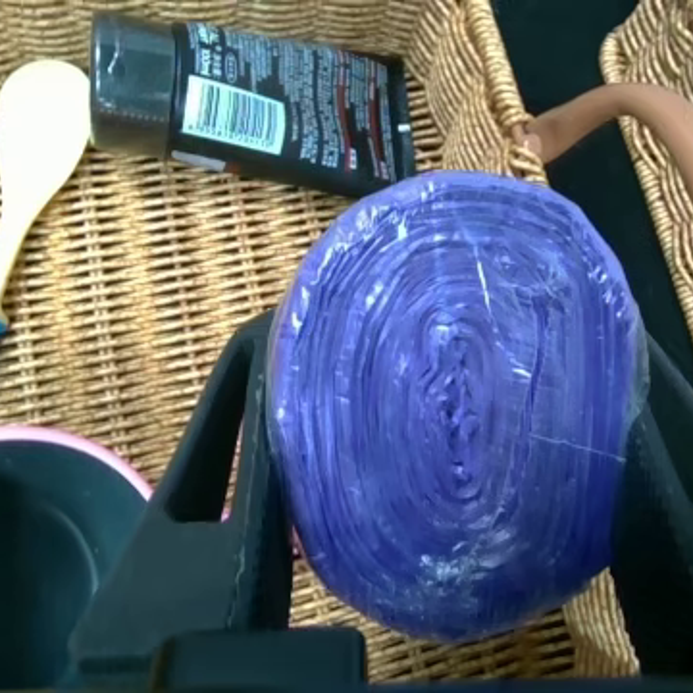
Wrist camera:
the on-screen vertical direction for getting the purple lid to the black tube is up
The depth of the purple lid relative to the black tube, from the camera's perspective: closer.
Since the black tube won't move, the purple lid must go to the left in the image to meet it.
